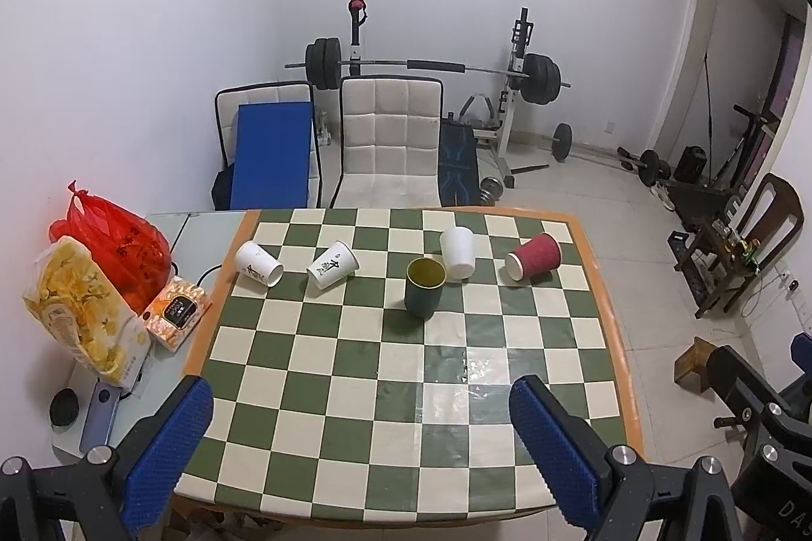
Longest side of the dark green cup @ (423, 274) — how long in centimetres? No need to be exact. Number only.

11

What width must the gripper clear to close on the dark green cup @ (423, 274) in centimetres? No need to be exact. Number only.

6

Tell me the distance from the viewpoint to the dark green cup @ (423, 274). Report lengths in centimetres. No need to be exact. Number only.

66

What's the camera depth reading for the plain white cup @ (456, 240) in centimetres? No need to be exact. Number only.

73

